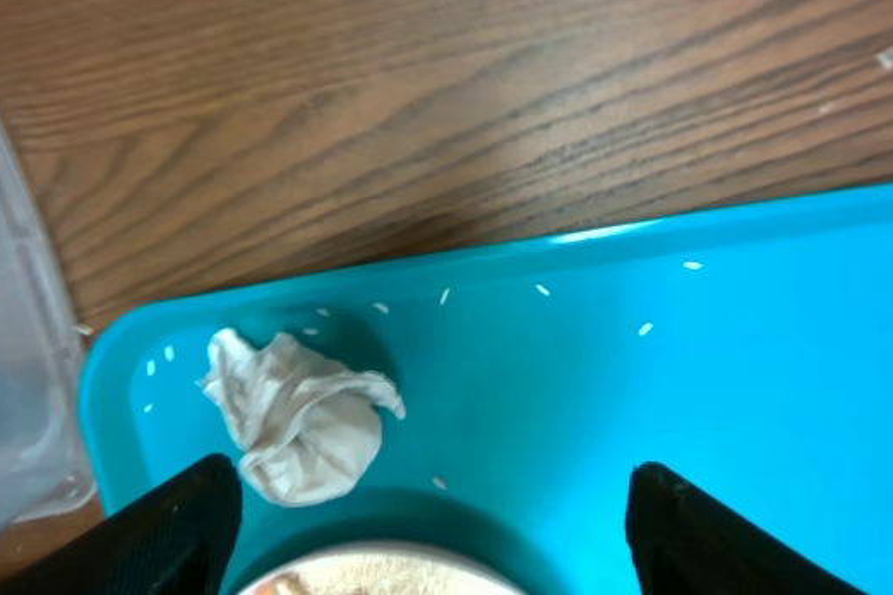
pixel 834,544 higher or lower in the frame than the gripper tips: lower
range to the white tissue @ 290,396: 20 centimeters
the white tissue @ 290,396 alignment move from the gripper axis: left 5 centimeters, down 5 centimeters
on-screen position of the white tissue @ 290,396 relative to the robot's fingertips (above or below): above
